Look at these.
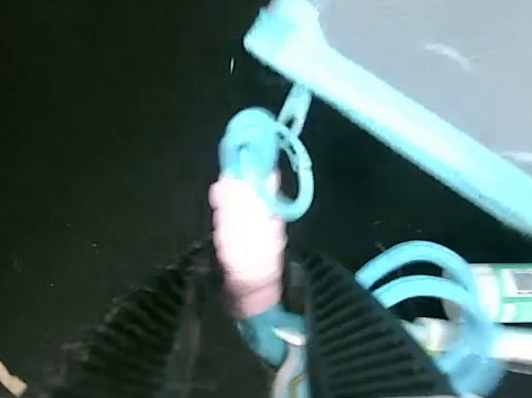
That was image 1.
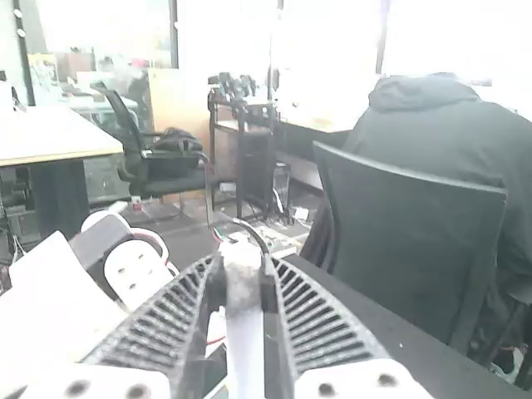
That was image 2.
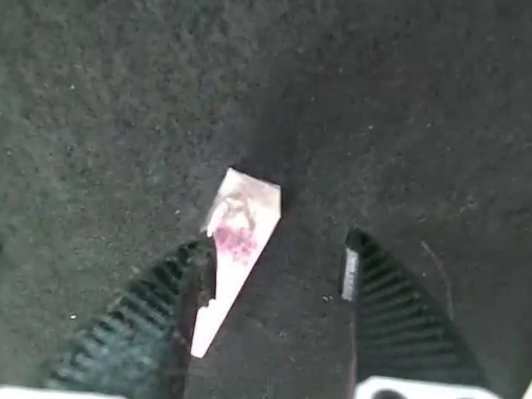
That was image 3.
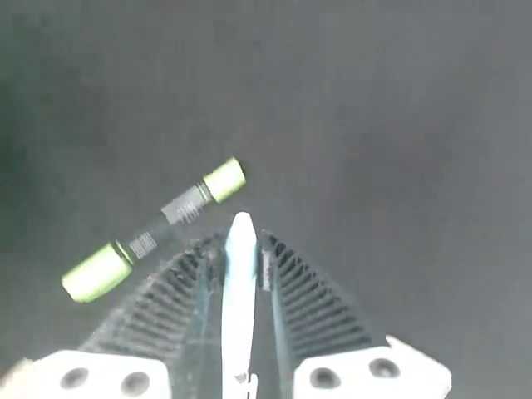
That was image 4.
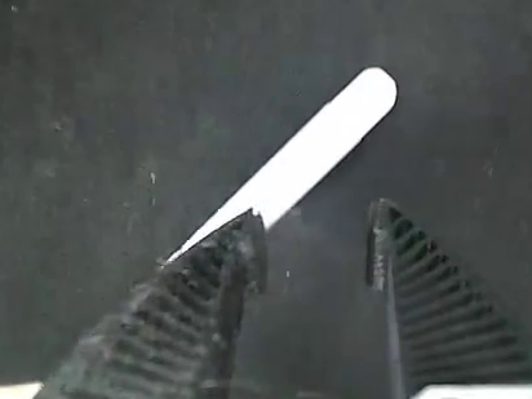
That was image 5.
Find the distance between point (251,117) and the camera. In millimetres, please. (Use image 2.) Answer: 2381 millimeters
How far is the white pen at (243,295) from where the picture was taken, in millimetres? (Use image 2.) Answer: 124 millimeters
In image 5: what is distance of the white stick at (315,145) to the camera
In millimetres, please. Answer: 166 millimeters
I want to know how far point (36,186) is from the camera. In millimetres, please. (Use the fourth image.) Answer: 245 millimeters
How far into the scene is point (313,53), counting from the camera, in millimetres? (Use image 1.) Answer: 164 millimeters
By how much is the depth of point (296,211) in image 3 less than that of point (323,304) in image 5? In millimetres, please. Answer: 40 millimeters
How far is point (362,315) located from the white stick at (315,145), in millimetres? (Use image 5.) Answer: 57 millimeters
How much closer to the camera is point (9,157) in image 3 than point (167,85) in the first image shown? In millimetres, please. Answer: 36 millimeters
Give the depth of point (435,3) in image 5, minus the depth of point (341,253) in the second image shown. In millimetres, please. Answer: -837 millimeters
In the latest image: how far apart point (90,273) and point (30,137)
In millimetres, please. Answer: 41 millimeters
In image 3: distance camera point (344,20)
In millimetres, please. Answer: 113 millimeters
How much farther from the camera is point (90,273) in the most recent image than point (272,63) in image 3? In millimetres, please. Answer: 53 millimeters
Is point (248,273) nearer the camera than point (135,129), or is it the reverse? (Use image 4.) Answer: point (248,273)
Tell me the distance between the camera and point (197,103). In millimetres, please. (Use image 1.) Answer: 174 millimeters
